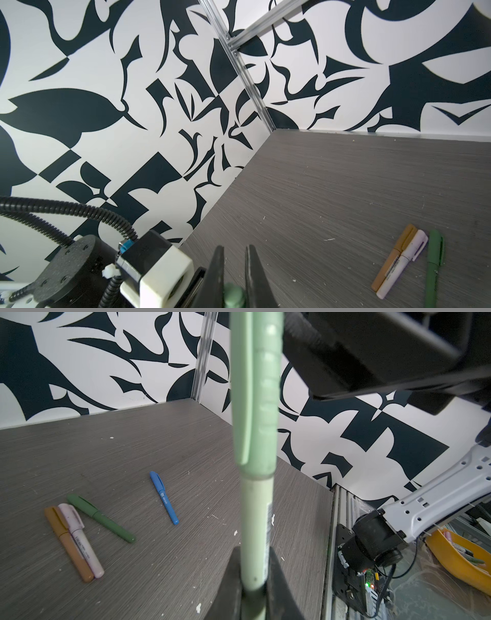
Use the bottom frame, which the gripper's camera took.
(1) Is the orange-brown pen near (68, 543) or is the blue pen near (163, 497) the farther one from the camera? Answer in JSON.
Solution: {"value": "blue pen"}
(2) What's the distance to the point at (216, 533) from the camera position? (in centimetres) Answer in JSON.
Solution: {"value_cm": 35.8}
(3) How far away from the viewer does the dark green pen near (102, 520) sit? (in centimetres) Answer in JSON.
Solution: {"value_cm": 29.0}
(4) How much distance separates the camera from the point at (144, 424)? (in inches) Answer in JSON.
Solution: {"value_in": 20.8}
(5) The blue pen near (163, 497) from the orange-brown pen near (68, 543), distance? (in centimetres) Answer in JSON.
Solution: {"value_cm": 14.4}
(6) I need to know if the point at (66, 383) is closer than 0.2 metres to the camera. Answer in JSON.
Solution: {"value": false}
